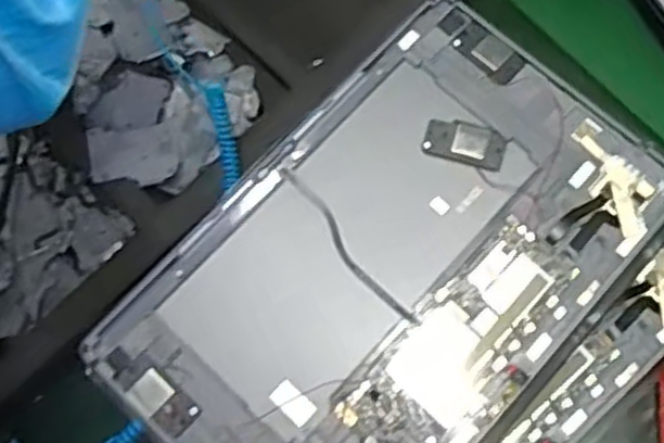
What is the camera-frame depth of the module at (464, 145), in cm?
40.4
